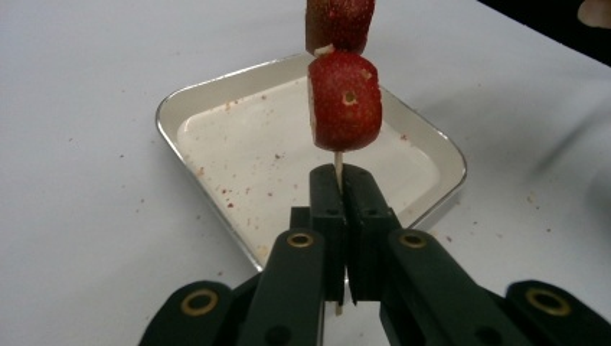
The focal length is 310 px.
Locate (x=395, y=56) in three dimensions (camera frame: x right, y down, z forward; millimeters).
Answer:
(87, -113, 304)

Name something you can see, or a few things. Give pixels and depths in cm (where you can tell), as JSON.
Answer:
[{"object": "thin wooden skewer", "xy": [337, 162]}, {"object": "tray floor", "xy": [247, 160], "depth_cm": 18.7}]

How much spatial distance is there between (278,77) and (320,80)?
0.166m

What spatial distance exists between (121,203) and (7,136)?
83 millimetres

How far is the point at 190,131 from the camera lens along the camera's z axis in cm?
19.5

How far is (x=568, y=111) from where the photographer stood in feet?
0.949

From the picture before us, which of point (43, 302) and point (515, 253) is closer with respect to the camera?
point (43, 302)

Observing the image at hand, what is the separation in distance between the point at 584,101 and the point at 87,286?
42.3cm

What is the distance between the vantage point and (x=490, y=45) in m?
0.355

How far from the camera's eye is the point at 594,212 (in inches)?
8.30

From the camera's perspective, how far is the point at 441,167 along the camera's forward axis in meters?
0.207

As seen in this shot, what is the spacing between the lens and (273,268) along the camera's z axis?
61 millimetres

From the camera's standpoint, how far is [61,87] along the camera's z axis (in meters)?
0.205

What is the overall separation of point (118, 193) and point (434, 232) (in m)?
0.174

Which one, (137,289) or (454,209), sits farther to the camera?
(454,209)

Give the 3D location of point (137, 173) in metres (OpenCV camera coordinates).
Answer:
(-0.093, 0.000, 0.173)

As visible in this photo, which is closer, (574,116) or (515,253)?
(515,253)

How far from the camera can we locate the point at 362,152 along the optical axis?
0.682 ft
